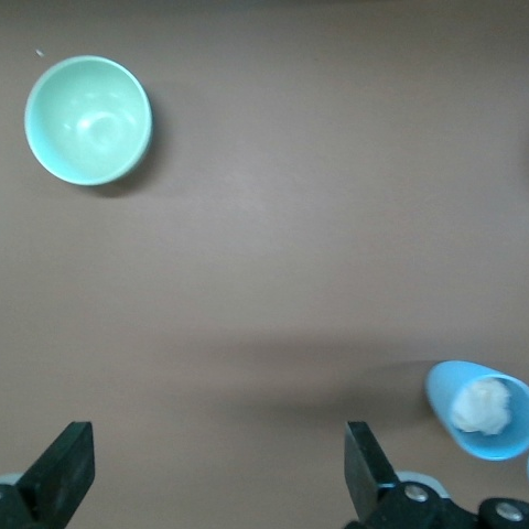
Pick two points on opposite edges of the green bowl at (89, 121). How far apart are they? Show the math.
Real size: about 14.0 cm
Edges: (24, 121), (152, 121)
Apparent size = 152 - 24 = 128 px
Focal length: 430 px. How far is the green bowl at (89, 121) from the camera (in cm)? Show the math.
Distance from the camera = focal length * real size / apparent size = 430 * 14.0 / 128 = 47.0 cm
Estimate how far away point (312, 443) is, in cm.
49.8
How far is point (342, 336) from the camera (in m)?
0.492
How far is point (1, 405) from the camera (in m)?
0.525
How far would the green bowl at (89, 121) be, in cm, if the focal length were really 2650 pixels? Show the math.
Distance from the camera = focal length * real size / apparent size = 2650 * 14.0 / 128 = 289.8 cm
